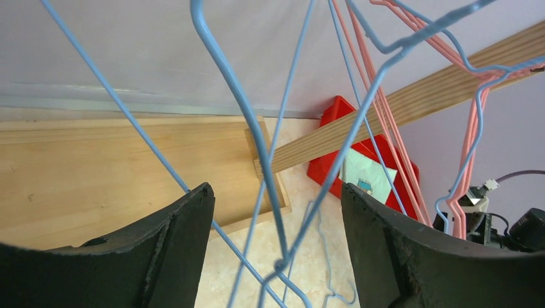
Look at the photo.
If the gripper were to line up with the slanted wooden bar near [418, 96], would it shift left or right? Pretty sure it's right.
How far does the hand need to go straight ahead to be even with the slanted wooden bar near [418, 96]? A rough figure will do. It's 212 millimetres.
